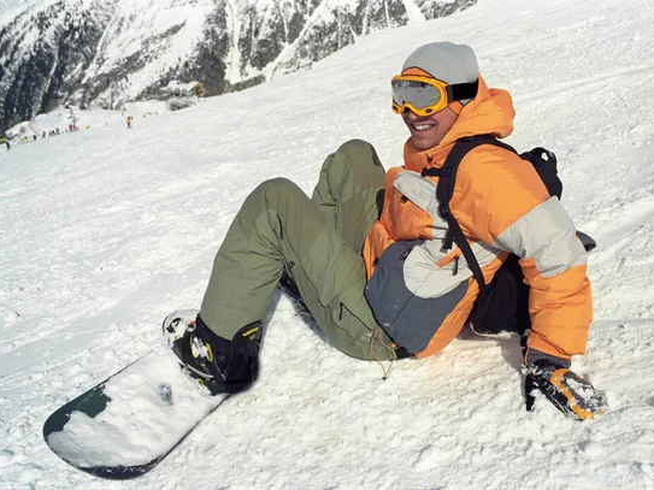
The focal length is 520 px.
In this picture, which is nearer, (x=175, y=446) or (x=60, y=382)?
(x=175, y=446)

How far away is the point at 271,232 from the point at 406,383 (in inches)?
33.6

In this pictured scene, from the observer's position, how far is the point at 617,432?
162cm

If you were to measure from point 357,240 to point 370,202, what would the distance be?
21cm

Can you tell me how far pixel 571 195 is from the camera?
3.74 metres

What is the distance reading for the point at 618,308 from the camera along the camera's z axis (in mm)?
2263

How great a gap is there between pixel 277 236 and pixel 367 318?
521 millimetres

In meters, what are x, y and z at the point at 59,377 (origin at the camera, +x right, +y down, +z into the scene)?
(-1.45, 0.72, 2.88)

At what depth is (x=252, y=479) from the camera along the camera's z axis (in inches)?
75.1

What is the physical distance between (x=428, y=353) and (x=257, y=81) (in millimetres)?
78852

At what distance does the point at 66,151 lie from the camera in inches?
544

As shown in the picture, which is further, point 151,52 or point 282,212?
point 151,52

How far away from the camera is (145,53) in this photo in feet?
259

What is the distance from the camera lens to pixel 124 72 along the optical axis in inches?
3073

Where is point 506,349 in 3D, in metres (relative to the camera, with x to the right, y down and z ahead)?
(0.76, 0.44, 2.20)

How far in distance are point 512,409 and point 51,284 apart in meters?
4.11

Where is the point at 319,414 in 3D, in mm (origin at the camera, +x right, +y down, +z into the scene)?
(-29, 696, 2152)

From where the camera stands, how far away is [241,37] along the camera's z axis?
76.5m

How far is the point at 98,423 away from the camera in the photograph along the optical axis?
7.42ft

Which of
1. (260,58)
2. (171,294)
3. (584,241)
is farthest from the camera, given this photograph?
(260,58)

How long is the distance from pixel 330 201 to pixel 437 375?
3.59 ft

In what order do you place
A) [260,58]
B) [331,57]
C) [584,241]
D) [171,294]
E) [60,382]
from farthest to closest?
[260,58] → [331,57] → [171,294] → [60,382] → [584,241]
